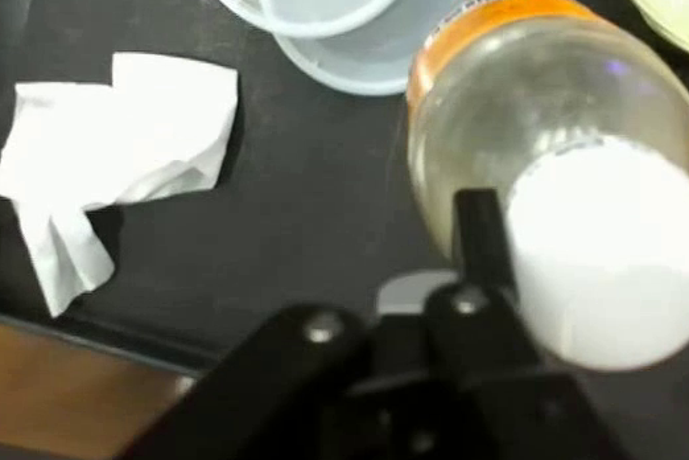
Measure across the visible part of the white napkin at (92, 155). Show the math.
Physical span ~ 12.9 cm
Endpoints: (19, 221), (198, 61)
Apparent span = sqrt((198 - 19)**2 + (221 - 61)**2) = 240 px
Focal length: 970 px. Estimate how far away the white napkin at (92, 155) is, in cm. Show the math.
Depth = focal length * physical span / apparent span = 970 * 12.9 / 240 = 52.1 cm
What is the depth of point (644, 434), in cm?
52.2
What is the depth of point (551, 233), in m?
0.153
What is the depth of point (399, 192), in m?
0.513
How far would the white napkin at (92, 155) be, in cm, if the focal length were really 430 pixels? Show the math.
Depth = focal length * physical span / apparent span = 430 * 12.9 / 240 = 23.1 cm
